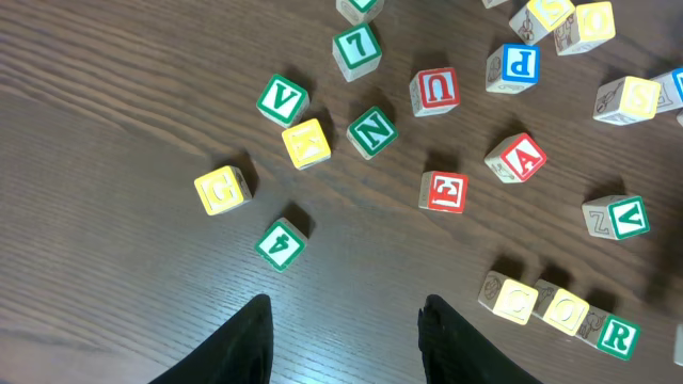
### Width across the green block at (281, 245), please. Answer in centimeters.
Around 3.2 centimeters

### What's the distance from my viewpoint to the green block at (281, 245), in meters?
Around 0.266 meters

